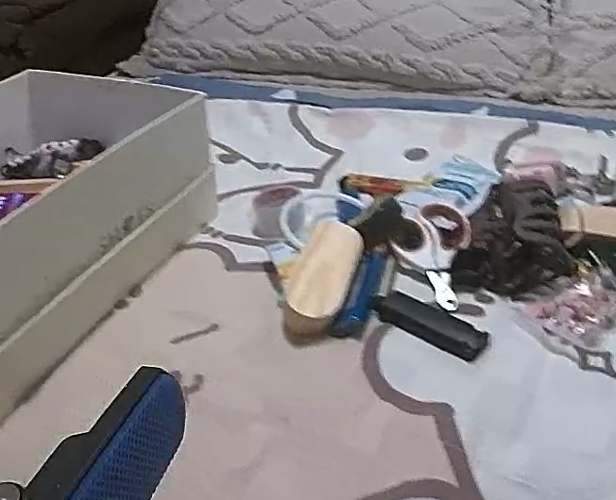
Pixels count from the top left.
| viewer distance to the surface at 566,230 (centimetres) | 37.0 |
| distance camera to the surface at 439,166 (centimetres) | 51.3 |
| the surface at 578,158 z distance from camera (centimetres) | 48.9 |
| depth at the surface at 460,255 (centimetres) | 39.5 |
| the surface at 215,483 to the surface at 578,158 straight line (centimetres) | 41.4 |
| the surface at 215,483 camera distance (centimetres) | 28.6 |
